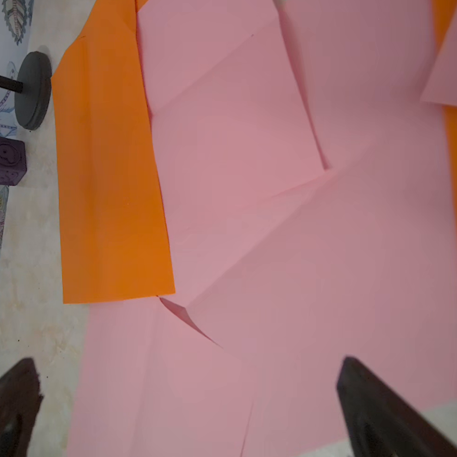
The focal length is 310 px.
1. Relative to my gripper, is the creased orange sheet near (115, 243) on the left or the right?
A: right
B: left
B
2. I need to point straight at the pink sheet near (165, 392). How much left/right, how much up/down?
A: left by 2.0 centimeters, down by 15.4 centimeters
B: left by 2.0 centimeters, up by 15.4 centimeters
A
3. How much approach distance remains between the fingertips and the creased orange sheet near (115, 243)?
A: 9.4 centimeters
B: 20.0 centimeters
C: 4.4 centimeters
B
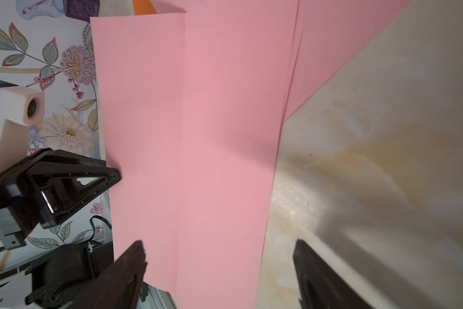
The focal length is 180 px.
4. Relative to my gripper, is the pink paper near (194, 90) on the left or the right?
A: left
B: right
A
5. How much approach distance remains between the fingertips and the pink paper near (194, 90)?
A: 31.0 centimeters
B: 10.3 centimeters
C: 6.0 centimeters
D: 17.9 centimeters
B
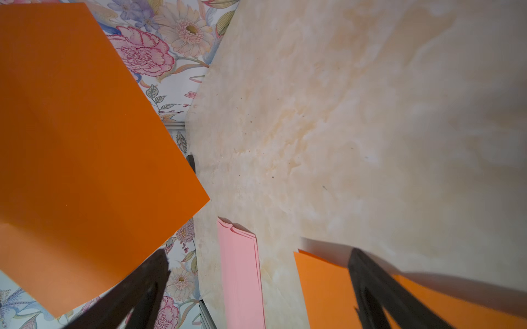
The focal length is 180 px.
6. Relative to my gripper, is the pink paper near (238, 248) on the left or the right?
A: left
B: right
A
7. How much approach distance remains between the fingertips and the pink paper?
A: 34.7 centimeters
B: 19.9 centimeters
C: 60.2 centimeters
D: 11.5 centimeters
B
